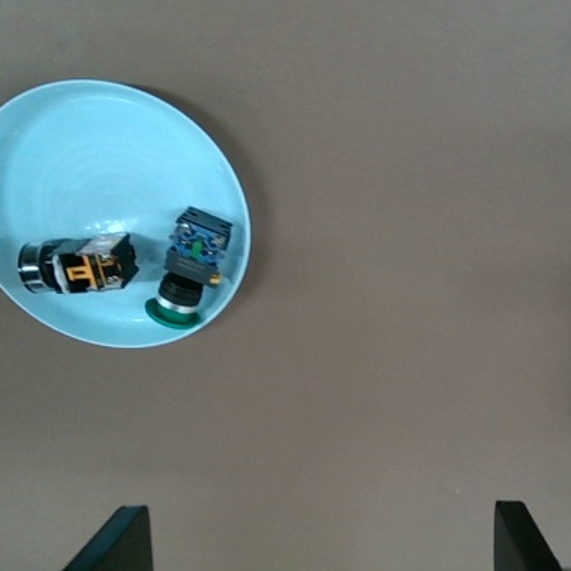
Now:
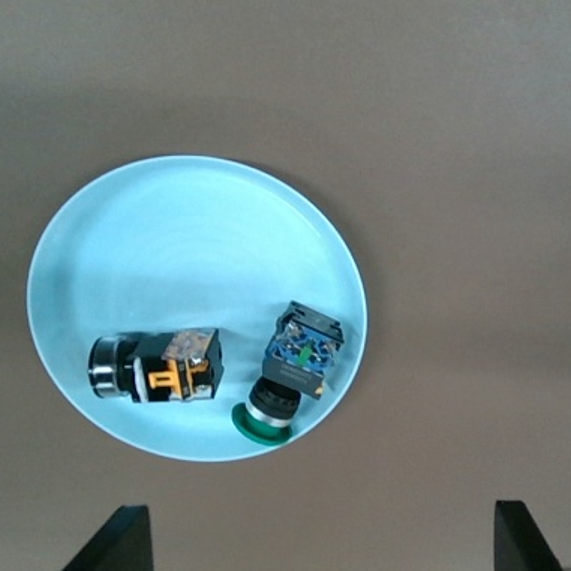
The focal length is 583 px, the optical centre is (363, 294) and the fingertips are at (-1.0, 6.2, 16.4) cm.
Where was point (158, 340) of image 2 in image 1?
[76, 243]
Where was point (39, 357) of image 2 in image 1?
out of view
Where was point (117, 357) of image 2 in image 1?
[40, 256]
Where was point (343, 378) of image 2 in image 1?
[238, 270]
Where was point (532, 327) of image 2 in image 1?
[406, 223]
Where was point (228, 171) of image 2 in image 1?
[118, 93]
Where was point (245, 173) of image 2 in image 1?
[131, 94]
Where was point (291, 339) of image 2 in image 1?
[183, 235]
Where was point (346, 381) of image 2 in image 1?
[240, 272]
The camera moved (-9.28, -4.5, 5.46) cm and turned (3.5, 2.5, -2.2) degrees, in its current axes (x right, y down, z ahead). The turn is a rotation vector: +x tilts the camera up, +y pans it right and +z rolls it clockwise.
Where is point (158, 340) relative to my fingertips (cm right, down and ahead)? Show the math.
Match in image 1: (76, 243)
Lens distortion: small
With the camera's turn undone = (76, 243) rotated by (-3.5, -2.5, 2.2) degrees = (46, 266)
Parallax in x = 46 − 158 = -112 px
Pixels from centre = 46 − 363 = -317 px
Depth = (focal length × move right − pixels from centre × move ahead) ÷ parallax = (583 × (-9.28) − (-317) × 5.46) ÷ (-112) = (-5410.24 − (-1730.82)) ÷ (-112) = -3679.42 ÷ (-112) = 32.9 cm
Right of the camera = (x − centre x) × depth ÷ focal length = (158 − 363) × 32.9 ÷ 583 = -11.6 cm
Down from the camera = (y − centre y) × depth ÷ focal length = (340 − 294) × 32.9 ÷ 583 = 2.6 cm
Offset = (right, down, depth) − fingertips = (-11.6, 2.6, 32.9) − (-1.0, 6.2, 16.4) = (-10.6, -3.6, 16.5) cm
Between the fingers? no
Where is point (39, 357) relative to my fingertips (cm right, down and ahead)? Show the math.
Match in image 1: out of view, so can't triangulate
Depth by eye ≈ 34.6 cm
Right of the camera ≈ -19.4 cm
Down from the camera ≈ 3.8 cm
Offset = (right, down, depth) − fingertips = (-19.4, 3.8, 34.6) − (-1.0, 6.2, 16.4) = (-18.4, -2.4, 18.2) cm
Between the fingers? no
